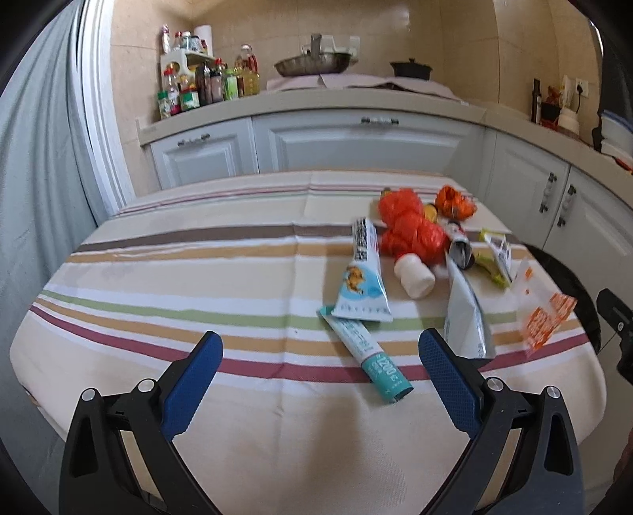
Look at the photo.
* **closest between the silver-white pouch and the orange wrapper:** The silver-white pouch.
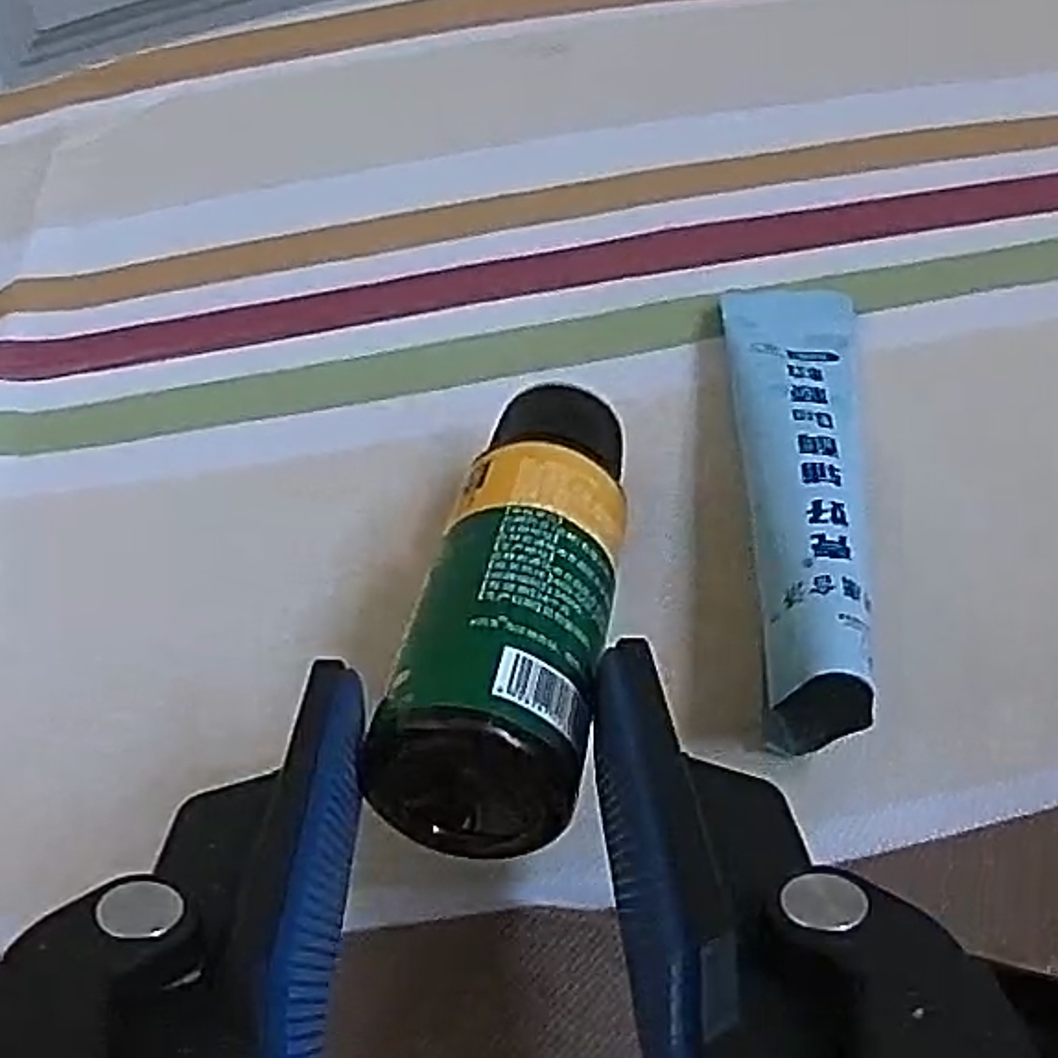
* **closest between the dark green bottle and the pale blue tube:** The dark green bottle.
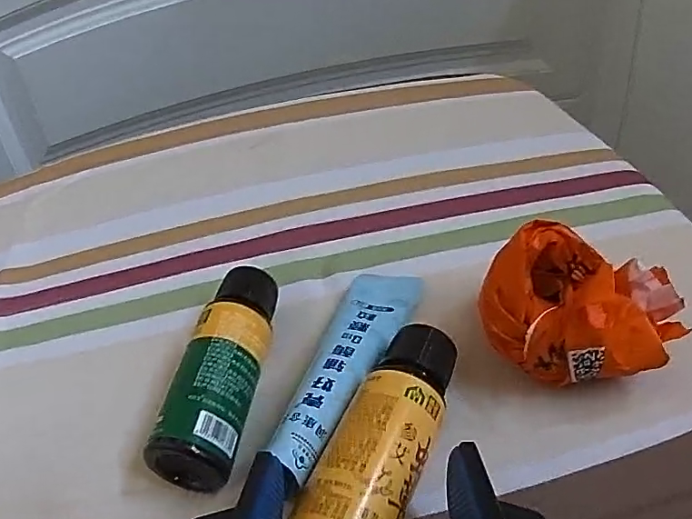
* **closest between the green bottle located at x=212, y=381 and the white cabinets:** The green bottle.
